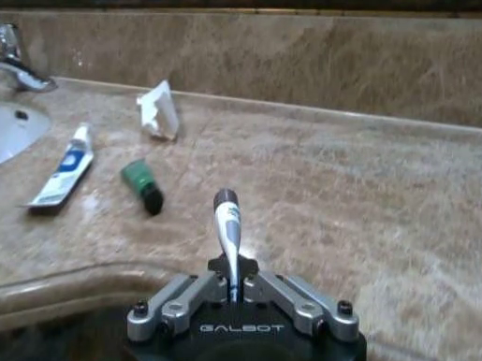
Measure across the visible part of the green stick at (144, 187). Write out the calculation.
Physical size ≈ 2.8 cm
Opposite edges: (135, 194), (155, 181)
Size in the image = √((155 - 135)² + (194 - 181)²) = 24 px
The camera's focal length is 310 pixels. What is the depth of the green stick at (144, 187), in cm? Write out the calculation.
Depth = focal length · physical size / size in the image = 310 · 2.8 / 24 = 36.2 cm
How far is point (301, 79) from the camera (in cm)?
55.6
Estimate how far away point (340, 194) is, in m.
0.372
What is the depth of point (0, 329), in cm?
29.1
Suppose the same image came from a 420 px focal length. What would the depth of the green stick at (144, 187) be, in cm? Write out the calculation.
Depth = focal length · physical size / size in the image = 420 · 2.8 / 24 = 49.0 cm
